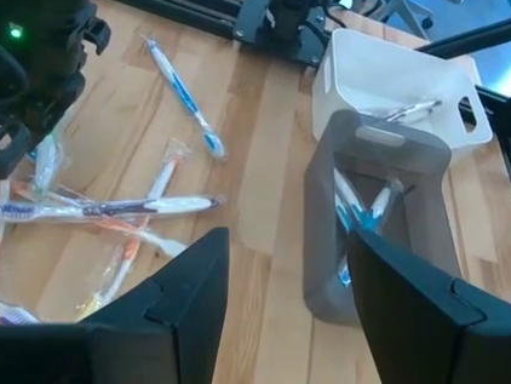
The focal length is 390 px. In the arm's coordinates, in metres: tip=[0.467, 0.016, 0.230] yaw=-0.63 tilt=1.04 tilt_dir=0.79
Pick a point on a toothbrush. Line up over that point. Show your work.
Toothbrush: at (212, 139)
Going straight down, the gripper lands: below the picture
Error right in the picture ≈ -0.006 m
Error up in the picture ≈ 0.232 m
Picture right, in the arm's axes = (cos(yaw), sin(yaw)) = (cos(-0.63), sin(-0.63)) = (0.808, -0.589)
Picture up, in the arm's axes = (-sin(yaw), cos(yaw)) = (0.589, 0.808)
Move = error right * picture right + error up * picture up = -0.006 * (0.808, -0.589) + 0.232 * (0.589, 0.808) = (0.132, 0.191) m
New position = tip + move = (0.467, 0.016) + (0.132, 0.191) = (0.599, 0.207) m
Distance to move = sqrt(0.132^2 + 0.191^2) = 0.232 m
Lined up to begin with (within 0.02 m)? 0.232 >= 0.02, so no
